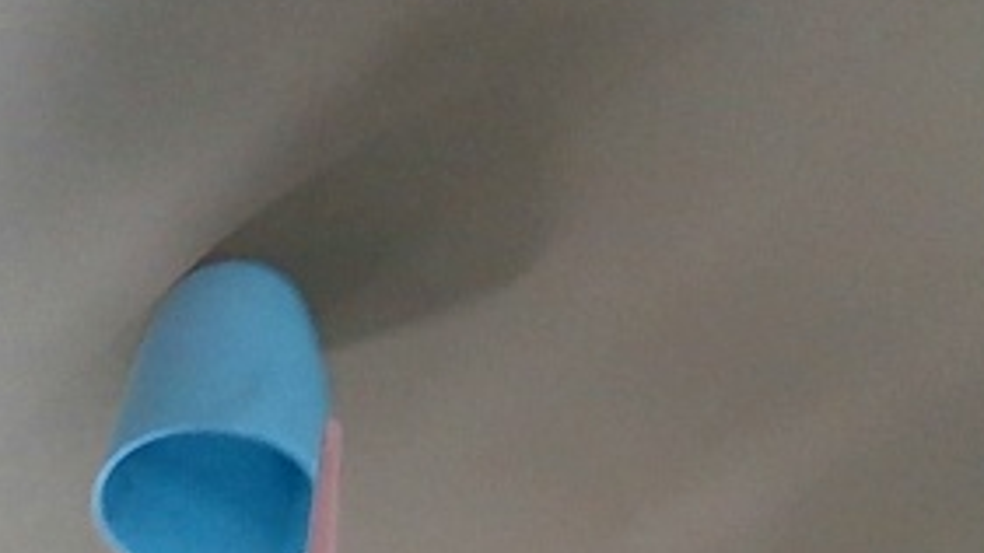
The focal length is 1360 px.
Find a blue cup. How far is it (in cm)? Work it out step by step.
Position in the image: (204, 484)
Edges: (124, 410), (321, 440)
Size in the image = sqrt((321 - 124)^2 + (440 - 410)^2) = 199 px
Physical size ≈ 6.4 cm
Distance from the camera = focal length * physical size / size in the image = 1360 * 6.4 / 199 = 43.7 cm
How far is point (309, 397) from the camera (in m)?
0.444
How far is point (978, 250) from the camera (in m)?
0.501
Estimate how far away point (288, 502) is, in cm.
46.8
